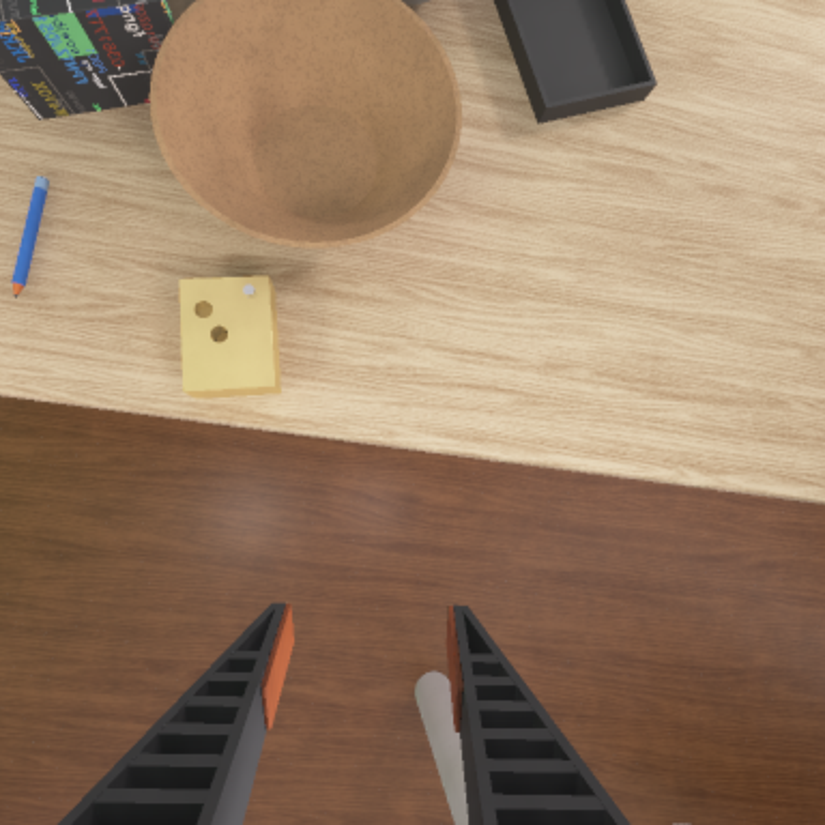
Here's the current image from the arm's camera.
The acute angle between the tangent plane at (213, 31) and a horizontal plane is 53°.
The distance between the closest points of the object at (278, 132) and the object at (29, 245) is 5.0in.
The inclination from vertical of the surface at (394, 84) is 40°.
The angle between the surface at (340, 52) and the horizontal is 50°.
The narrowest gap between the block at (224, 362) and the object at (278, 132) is 1.3in.
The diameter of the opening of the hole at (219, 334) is 0.5in.
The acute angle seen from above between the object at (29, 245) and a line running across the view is 83°.
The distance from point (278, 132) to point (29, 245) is 9.0in.
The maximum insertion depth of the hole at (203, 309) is 0.4in.
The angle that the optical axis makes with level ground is 80°.
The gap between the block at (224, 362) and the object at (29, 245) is 5.1in.
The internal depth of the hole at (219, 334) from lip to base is 0.8in.
